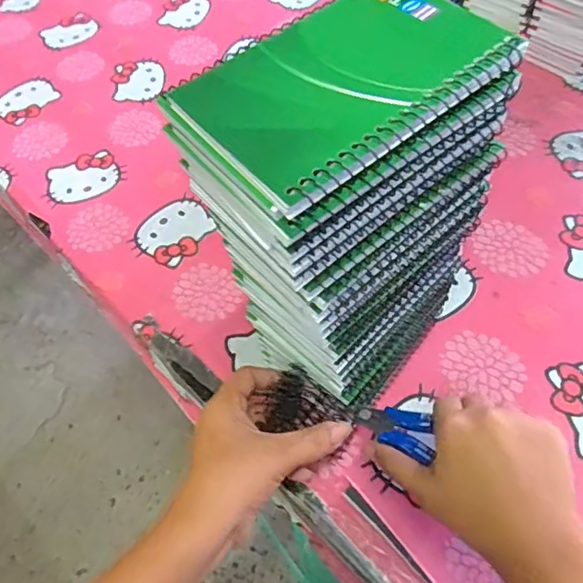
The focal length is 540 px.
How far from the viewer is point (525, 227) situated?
1.734 feet

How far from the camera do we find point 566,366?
443 millimetres

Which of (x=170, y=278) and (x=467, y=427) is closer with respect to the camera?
(x=467, y=427)

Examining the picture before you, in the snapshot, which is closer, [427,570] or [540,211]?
[427,570]

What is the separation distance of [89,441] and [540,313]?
1.192 metres

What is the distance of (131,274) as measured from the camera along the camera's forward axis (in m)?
0.533

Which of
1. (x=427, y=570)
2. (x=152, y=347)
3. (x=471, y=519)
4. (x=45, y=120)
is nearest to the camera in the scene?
(x=471, y=519)

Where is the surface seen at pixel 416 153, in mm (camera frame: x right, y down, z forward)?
(51, -56, 220)

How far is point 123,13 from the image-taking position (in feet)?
2.638

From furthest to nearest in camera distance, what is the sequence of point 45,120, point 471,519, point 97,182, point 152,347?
point 45,120 > point 97,182 > point 152,347 > point 471,519

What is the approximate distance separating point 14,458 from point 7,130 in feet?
3.121

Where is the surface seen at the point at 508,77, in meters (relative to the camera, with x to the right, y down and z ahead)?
(0.092, -0.091, 0.227)

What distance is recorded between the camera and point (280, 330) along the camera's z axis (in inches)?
14.69

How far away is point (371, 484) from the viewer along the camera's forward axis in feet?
1.341

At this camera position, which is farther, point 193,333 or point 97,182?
point 97,182

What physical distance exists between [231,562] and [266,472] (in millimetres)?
963

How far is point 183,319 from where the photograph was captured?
0.501 metres

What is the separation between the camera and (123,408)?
4.563 ft

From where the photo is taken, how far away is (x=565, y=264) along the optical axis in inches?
19.58

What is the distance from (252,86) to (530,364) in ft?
1.124

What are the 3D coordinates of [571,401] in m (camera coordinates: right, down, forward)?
(0.222, 0.087, 0.428)

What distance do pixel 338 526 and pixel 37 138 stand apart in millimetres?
559

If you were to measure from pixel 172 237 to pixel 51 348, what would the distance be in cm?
114.1
